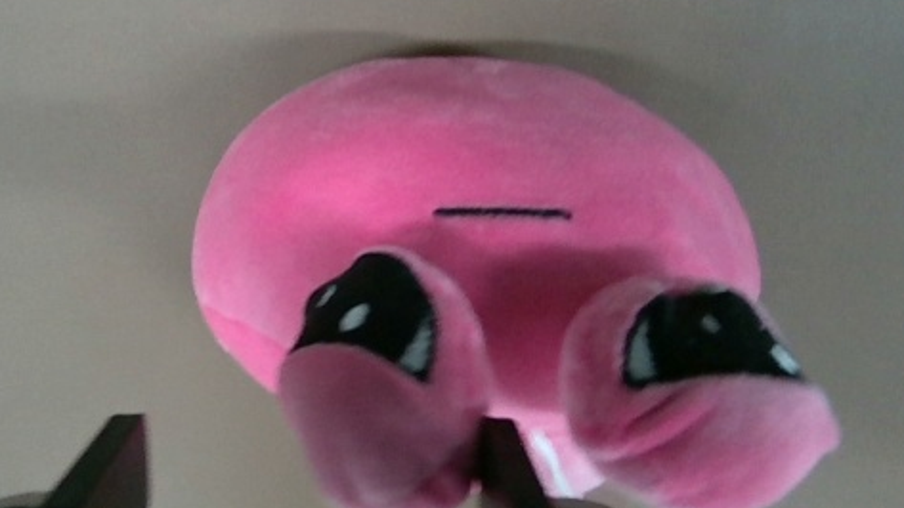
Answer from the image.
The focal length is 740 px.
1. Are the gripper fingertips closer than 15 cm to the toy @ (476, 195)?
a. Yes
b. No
a.
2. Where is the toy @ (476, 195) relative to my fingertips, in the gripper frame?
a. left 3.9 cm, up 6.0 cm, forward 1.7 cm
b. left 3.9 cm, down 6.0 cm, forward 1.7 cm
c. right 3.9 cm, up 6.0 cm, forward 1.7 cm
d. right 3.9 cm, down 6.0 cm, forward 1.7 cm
c.
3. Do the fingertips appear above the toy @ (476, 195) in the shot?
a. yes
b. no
b.
